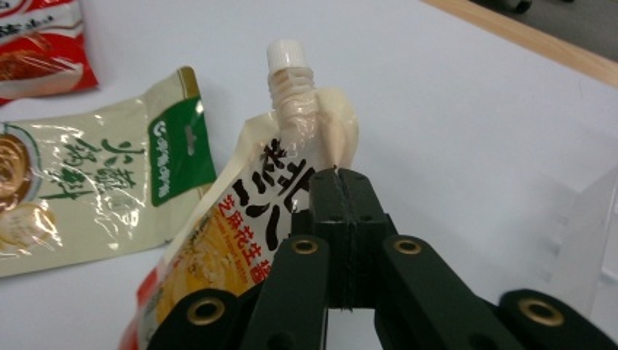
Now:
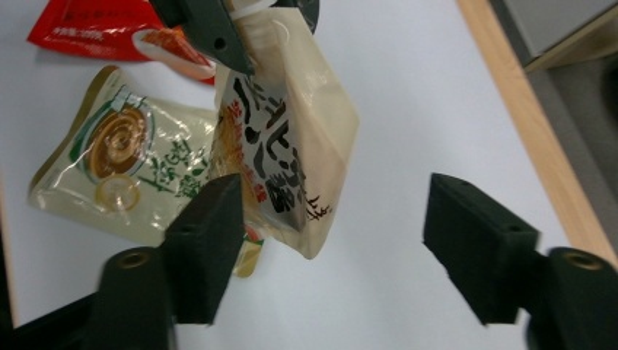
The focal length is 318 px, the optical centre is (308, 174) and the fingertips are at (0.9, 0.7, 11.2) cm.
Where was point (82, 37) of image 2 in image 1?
out of view
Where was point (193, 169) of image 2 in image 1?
[104, 162]
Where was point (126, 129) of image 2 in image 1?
[1, 159]
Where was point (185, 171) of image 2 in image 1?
[96, 166]
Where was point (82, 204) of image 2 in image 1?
out of view
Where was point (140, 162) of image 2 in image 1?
[36, 183]
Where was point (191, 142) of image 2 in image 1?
[87, 137]
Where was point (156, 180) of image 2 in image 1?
[65, 190]
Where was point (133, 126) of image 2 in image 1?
[10, 153]
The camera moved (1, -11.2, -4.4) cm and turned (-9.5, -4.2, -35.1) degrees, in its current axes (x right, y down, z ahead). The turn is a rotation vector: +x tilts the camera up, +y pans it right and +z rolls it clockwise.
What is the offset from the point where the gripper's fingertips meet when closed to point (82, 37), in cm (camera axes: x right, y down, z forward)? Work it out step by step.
In image 1: out of view, so can't triangulate
Depth ~ 25.6 cm
Right of the camera ~ -18.4 cm
Down from the camera ~ -11.2 cm
Offset = (right, down, depth) - fingertips = (-18.4, -11.2, 25.6) - (0.9, 0.7, 11.2) = (-19.3, -11.9, 14.4) cm
Is that point where the fingertips would close? no
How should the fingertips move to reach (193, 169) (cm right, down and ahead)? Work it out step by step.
In image 1: (104, 162)
Lens distortion: small
With the camera's turn undone = (104, 162) rotated by (9.5, 4.2, 35.1) degrees = (184, 2)
Shift in y = 2 - 169 = -167 px
Pixels from centre = 2 - 174 = -172 px
Depth = (focal length * move down - pixels from centre * move ahead) / shift = (318 * (-11.2) - (-172) * (-4.4)) / (-167) = (-3561.6 - 756.8) / (-167) = -4318.4 / (-167) = 25.9 cm
Right of the camera = (x - centre x) * depth / focal length = (193 - 308) * 25.9 / 318 = -9.4 cm
Down from the camera = (y - centre y) * depth / focal length = (169 - 174) * 25.9 / 318 = -0.4 cm
Offset = (right, down, depth) - fingertips = (-9.4, -0.4, 25.9) - (0.9, 0.7, 11.2) = (-10.3, -1.1, 14.7) cm
Is that point where the fingertips would close? no
